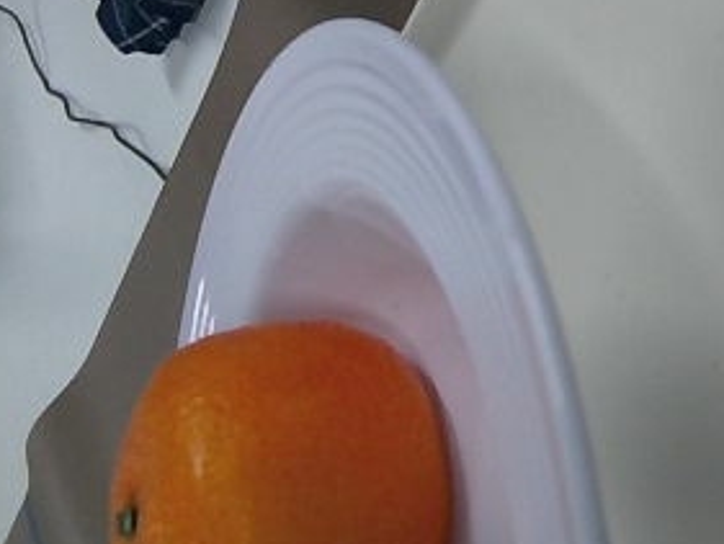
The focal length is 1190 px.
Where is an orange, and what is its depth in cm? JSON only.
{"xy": [282, 483], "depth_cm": 19.6}
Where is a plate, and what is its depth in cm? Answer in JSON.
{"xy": [362, 210], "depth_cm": 21.7}
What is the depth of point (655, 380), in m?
0.29
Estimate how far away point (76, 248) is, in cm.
85.7
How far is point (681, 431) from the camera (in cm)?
28.0
